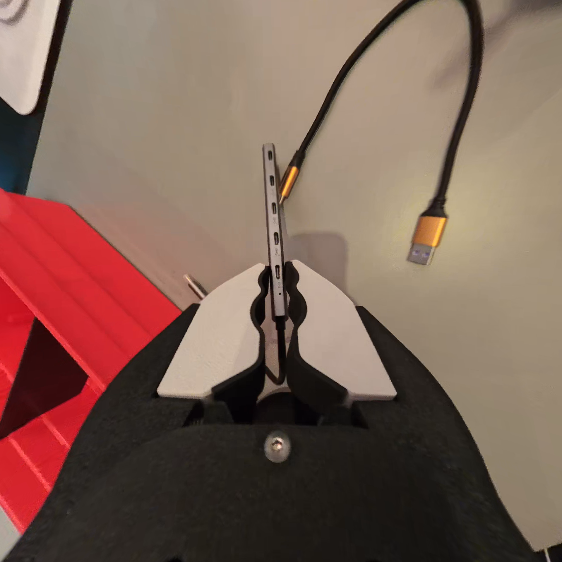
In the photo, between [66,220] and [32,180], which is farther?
[32,180]

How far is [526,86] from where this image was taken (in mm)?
128

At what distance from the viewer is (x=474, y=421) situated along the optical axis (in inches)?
6.36

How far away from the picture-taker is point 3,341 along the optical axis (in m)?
0.288

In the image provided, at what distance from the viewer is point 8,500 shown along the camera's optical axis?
0.206 meters

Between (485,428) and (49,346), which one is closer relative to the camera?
(485,428)

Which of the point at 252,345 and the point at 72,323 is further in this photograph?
the point at 72,323

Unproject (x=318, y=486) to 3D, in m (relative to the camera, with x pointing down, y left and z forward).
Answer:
(0.038, -0.007, 0.044)

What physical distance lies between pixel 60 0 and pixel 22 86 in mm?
97

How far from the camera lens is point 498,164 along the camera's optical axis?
0.137m

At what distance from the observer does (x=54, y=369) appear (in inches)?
8.98

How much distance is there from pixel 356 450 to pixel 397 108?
18.5 centimetres

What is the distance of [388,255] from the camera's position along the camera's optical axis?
6.47 inches

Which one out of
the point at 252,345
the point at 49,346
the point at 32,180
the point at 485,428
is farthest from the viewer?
the point at 32,180

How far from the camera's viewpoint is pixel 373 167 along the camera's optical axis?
0.522 ft

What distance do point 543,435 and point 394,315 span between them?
0.113 metres

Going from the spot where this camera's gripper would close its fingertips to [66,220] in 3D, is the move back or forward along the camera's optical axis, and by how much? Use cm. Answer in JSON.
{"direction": "forward", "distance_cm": 9.5}

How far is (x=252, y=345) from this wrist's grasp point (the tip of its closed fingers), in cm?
7.4

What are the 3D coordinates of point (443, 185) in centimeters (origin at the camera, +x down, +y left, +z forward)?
(-5.8, -9.8, 14.2)

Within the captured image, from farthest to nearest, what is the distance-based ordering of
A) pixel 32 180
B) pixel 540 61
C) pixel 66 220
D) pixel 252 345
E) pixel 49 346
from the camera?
pixel 32 180 → pixel 66 220 → pixel 49 346 → pixel 540 61 → pixel 252 345

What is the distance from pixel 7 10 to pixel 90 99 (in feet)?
0.435

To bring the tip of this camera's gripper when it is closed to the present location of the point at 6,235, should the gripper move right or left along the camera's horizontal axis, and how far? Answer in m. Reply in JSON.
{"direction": "left", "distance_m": 0.202}

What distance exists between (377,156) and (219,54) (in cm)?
14.8

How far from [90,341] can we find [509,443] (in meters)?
0.279

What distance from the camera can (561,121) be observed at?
0.411ft

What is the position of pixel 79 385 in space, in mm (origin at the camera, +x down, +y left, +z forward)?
(123, 238, 278)

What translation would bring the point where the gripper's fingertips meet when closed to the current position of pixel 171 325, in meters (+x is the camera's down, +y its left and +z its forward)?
(0.024, 0.038, -0.060)
